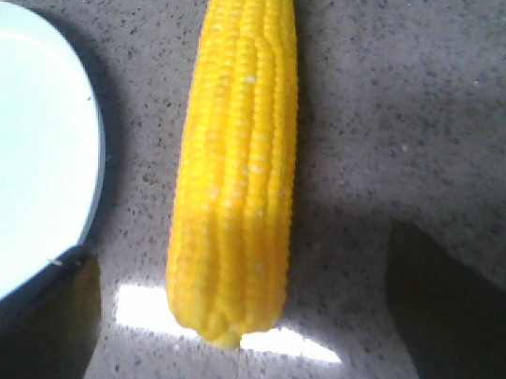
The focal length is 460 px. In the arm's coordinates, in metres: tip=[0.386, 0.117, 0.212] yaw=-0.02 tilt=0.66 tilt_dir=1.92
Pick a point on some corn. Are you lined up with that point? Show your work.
Corn: at (232, 207)
Going straight down, the gripper lands at: (307, 271)
Gap right in the image ≈ -0.018 m
Gap up in the image ≈ 0.024 m
Image right, in the arm's axes = (cos(yaw), sin(yaw)) = (cos(-0.02), sin(-0.02)) = (1.000, -0.020)
Image up, in the arm's axes = (-sin(yaw), cos(yaw)) = (0.020, 1.000)
Move = gap right · image right + gap up · image up = -0.018 · (1.000, -0.020) + 0.024 · (0.020, 1.000) = (-0.018, 0.024) m
Target = tip + move = (0.386, 0.117) + (-0.018, 0.024) = (0.368, 0.141) m
Distance to move = √((-0.018)² + 0.024²) = 0.030 m
Lined up (within 0.02 m)? 0.030 ≥ 0.02, so no
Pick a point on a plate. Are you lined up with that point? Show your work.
Plate: at (22, 147)
Going straight down, the gripper lands at: (307, 271)
Gap right in the image ≈ -0.150 m
Gap up in the image ≈ 0.069 m
Image right, in the arm's axes = (cos(yaw), sin(yaw)) = (cos(-0.02), sin(-0.02)) = (1.000, -0.020)
Image up, in the arm's axes = (-sin(yaw), cos(yaw)) = (0.020, 1.000)
Move = gap right · image right + gap up · image up = -0.150 · (1.000, -0.020) + 0.069 · (0.020, 1.000) = (-0.149, 0.072) m
Target = tip + move = (0.386, 0.117) + (-0.149, 0.072) = (0.237, 0.189) m
Distance to move = √((-0.149)² + 0.072²) = 0.165 m
Lined up (within 0.02 m)? 0.165 ≥ 0.02, so no
